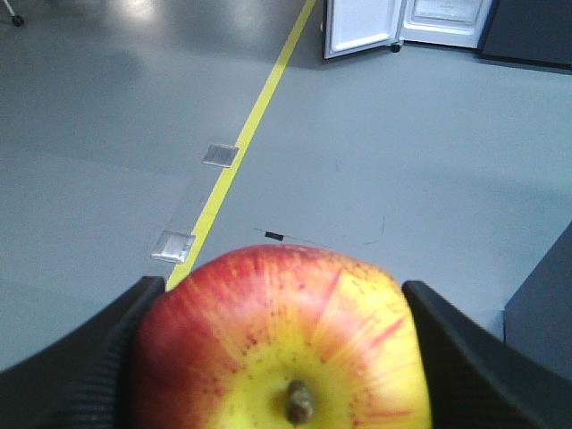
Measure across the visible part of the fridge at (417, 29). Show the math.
Actual size: about 75.6 cm
Edge pixels: (323, 29), (483, 29)
Size in the image = 483 - 323 = 160 px
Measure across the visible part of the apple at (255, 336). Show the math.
Actual size: about 6.4 cm
Edge pixels: (136, 336), (416, 336)
Size in the image = 416 - 136 = 280 px
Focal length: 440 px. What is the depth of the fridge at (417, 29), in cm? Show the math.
Distance = focal length * actual size / size in the image = 440 * 75.6 / 160 = 207.9 cm
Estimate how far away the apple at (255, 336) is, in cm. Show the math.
Distance = focal length * actual size / size in the image = 440 * 6.4 / 280 = 10.1 cm
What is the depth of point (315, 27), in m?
2.33
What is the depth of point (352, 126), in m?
1.82
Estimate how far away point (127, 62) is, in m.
2.20
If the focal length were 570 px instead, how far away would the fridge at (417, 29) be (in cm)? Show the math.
Distance = focal length * actual size / size in the image = 570 * 75.6 / 160 = 269.3 cm
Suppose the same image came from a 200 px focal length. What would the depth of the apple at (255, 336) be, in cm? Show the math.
Distance = focal length * actual size / size in the image = 200 * 6.4 / 280 = 4.6 cm
